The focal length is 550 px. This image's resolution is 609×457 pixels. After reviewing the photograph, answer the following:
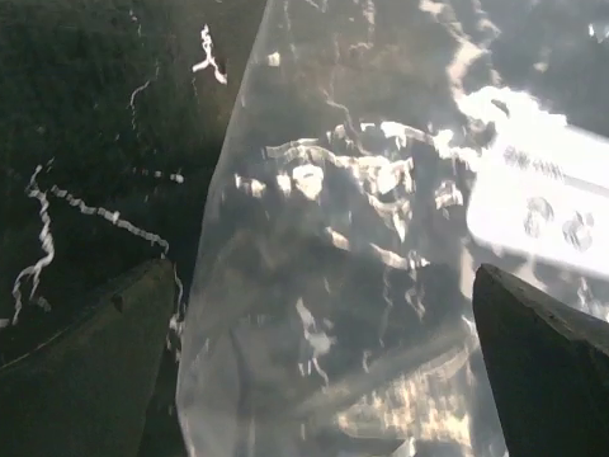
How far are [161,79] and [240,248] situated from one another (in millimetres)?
58

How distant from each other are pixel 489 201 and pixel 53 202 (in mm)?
145

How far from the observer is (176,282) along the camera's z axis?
0.581 feet

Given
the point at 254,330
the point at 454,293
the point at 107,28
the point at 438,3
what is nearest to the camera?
the point at 107,28

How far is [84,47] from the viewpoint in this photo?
0.467 feet

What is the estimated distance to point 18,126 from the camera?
0.477ft

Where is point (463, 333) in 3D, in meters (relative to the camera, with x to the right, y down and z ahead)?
(0.065, 0.043, 0.223)

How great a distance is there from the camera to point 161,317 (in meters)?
0.147

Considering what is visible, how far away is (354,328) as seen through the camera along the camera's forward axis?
20.5cm

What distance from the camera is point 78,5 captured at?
0.453 feet

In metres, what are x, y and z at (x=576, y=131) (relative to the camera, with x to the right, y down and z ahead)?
(0.102, -0.036, 0.199)

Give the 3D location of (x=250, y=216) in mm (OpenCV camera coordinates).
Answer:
(-17, -4, 175)

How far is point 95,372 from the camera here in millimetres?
105

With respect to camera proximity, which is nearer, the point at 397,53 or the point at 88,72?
the point at 88,72

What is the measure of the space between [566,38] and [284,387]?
160 millimetres

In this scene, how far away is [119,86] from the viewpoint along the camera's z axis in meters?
0.149

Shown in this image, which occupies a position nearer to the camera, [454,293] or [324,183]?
[324,183]

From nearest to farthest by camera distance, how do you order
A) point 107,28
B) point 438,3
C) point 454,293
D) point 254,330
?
1. point 107,28
2. point 438,3
3. point 254,330
4. point 454,293

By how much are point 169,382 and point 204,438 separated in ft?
0.101

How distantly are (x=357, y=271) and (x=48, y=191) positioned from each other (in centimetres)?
10.2

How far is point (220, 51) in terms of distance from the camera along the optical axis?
0.499 feet

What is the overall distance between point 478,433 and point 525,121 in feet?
0.462
